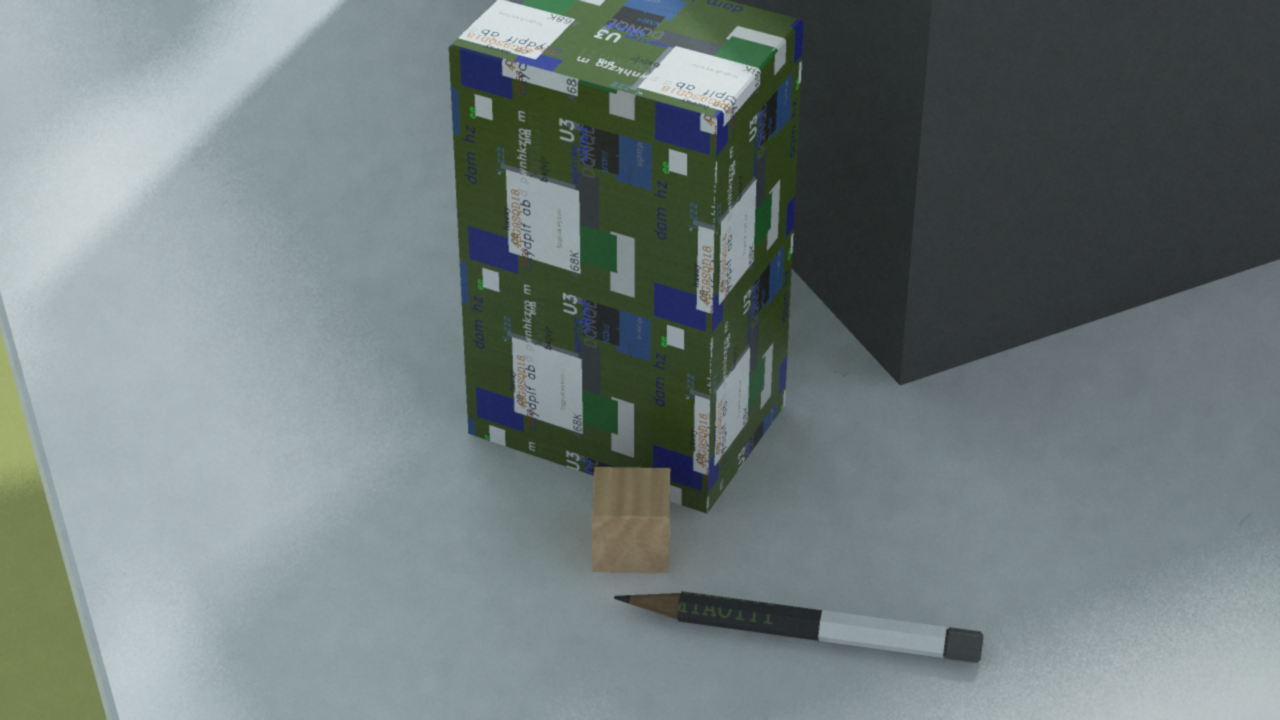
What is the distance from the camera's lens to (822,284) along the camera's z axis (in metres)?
0.961

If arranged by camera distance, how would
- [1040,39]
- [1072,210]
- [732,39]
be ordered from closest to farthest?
1. [732,39]
2. [1040,39]
3. [1072,210]

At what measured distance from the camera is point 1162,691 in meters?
0.810

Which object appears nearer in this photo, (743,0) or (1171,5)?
(1171,5)

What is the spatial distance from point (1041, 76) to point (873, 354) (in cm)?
12.6

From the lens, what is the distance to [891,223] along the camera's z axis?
35.33 inches

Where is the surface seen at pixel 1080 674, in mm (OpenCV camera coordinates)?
(138, 99, 816)

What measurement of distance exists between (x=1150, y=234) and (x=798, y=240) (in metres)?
0.129

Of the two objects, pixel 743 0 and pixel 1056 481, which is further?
pixel 743 0

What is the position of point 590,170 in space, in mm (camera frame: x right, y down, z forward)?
(-15, -59, 809)

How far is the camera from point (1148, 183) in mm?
927

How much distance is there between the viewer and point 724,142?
30.92 inches

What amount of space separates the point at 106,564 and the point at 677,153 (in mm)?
237

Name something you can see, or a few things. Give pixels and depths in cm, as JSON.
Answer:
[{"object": "cube", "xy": [631, 520], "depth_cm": 83.6}]

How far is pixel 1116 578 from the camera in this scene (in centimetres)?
85.0

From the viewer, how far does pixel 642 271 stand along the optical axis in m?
0.823

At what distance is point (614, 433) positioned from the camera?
871 mm
